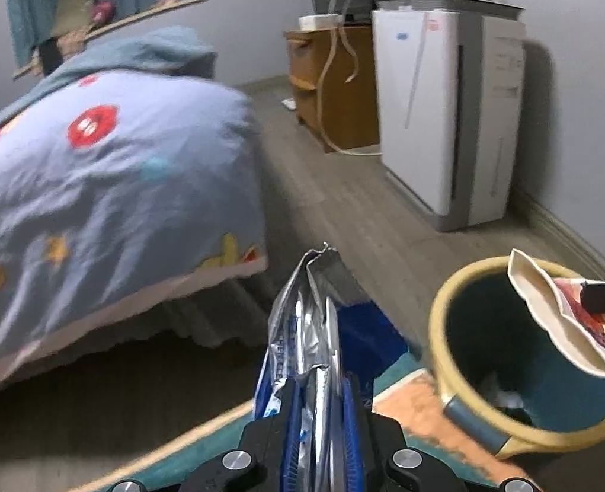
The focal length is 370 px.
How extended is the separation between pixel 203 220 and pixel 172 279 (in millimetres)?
82

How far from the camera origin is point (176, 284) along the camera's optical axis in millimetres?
420

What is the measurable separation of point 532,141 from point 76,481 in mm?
1307

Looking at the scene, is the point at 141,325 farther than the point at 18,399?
No

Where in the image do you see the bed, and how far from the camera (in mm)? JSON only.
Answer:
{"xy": [57, 229], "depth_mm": 401}

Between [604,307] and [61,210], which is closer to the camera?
[604,307]

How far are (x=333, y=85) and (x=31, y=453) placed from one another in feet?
4.689

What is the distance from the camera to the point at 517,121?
0.768 metres

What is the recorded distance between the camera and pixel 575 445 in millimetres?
214

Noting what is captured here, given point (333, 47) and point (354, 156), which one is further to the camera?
point (354, 156)

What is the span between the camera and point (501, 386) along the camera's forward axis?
497mm

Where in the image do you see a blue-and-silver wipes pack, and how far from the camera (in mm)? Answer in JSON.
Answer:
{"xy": [306, 324], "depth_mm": 129}

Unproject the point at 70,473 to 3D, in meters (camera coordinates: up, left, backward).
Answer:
(-0.411, 0.460, -0.494)

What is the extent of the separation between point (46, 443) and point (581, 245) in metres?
1.313

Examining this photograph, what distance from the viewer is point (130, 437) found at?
0.557 meters

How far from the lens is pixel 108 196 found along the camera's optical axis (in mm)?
389

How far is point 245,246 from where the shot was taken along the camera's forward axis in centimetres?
42.2

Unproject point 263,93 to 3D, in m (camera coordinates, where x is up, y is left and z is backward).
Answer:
(1.154, 0.297, -2.584)

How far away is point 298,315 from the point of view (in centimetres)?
13.3
